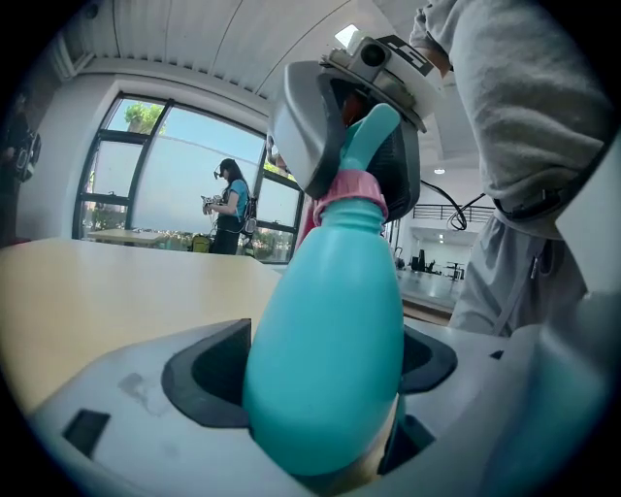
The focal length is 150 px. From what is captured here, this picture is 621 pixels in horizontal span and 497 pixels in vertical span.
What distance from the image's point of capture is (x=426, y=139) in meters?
1.71

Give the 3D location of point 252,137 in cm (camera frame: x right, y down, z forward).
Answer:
(-104.0, -194.0, 204.4)

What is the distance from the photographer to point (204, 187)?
69.26 inches

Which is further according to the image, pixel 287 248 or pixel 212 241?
pixel 287 248

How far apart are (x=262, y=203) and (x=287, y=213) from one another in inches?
21.21

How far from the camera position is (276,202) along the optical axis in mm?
2573

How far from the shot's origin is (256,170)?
7.297 feet

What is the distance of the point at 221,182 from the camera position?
6.264 feet

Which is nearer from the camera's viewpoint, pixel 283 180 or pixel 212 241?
pixel 212 241

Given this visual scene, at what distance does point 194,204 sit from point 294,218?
1.77 m

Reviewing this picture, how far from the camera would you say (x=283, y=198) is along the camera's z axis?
2.66 metres

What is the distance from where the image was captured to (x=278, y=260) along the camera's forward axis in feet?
9.44

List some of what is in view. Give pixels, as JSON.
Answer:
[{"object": "teal plastic spray bottle", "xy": [325, 301]}]

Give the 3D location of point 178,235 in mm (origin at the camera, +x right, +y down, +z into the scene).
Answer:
(-1907, -209, 1628)

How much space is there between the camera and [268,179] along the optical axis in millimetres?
2372

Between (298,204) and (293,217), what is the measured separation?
29.4cm

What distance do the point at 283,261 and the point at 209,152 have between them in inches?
91.51
